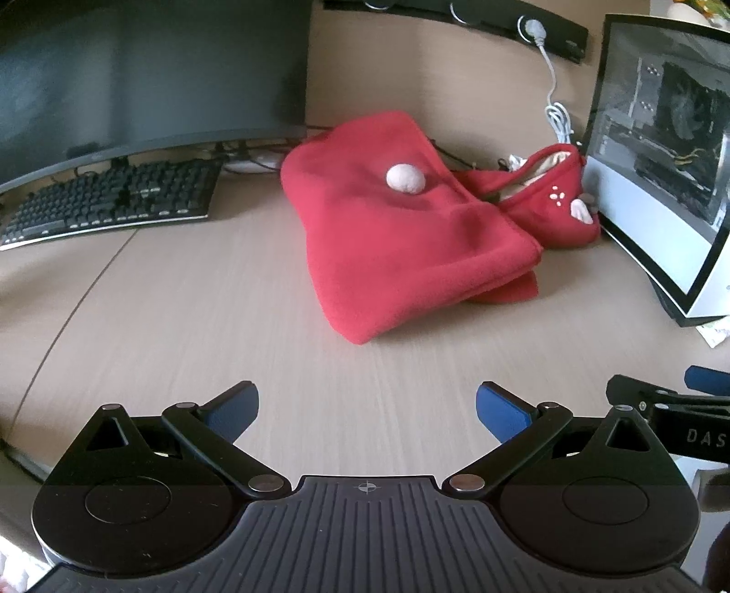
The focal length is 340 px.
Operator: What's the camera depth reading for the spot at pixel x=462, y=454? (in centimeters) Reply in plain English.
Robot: I'd say 21 cm.
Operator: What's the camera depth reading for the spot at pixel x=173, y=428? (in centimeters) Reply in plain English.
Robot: I'd say 8 cm.
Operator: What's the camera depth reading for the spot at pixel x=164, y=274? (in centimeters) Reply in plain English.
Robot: I'd say 32 cm.
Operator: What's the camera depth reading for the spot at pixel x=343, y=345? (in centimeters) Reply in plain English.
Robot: I'd say 28 cm.
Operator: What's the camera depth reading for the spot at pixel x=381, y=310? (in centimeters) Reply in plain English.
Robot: I'd say 26 cm.
